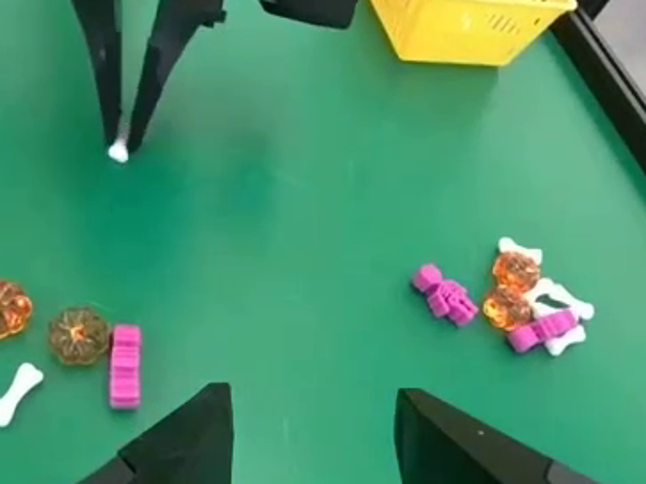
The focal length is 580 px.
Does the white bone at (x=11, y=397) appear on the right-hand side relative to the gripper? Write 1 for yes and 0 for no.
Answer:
0
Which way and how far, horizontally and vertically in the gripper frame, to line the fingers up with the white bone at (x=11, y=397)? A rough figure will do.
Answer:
Move 11 cm to the left and 5 cm down.
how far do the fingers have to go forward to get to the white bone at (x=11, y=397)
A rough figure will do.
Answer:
About 9 cm along the axis.
